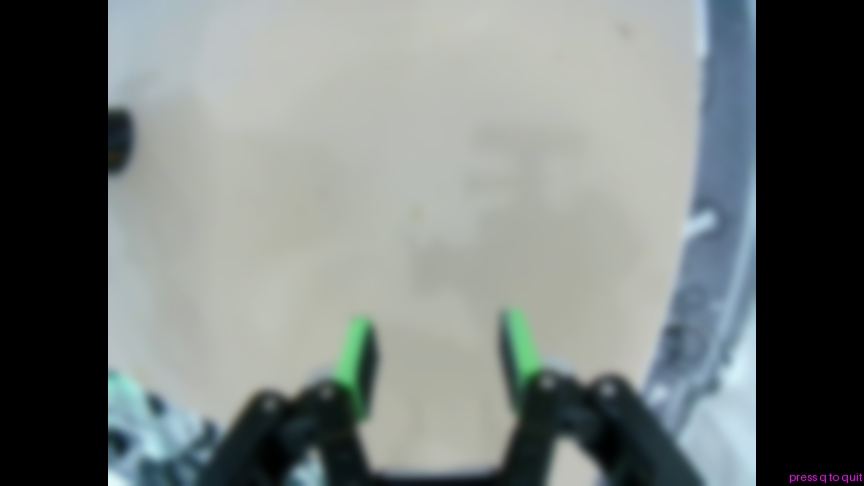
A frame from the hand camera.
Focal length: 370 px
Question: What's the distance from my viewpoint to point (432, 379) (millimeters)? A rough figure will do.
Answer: 315 mm

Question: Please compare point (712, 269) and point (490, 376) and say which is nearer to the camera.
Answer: point (490, 376)

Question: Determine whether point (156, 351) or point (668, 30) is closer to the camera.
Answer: point (668, 30)

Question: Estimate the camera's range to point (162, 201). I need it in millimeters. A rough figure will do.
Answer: 309 mm

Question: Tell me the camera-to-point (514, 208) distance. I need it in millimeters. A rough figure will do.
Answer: 275 mm

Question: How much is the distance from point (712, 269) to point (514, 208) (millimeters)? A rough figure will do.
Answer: 1168 mm

